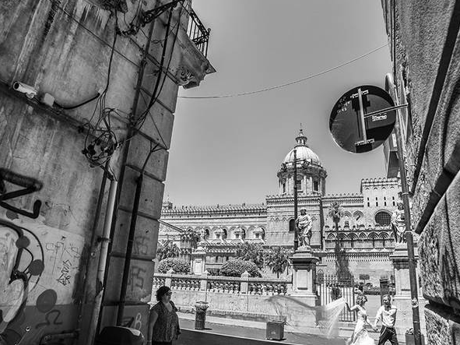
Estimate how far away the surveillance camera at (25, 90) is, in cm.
377.4
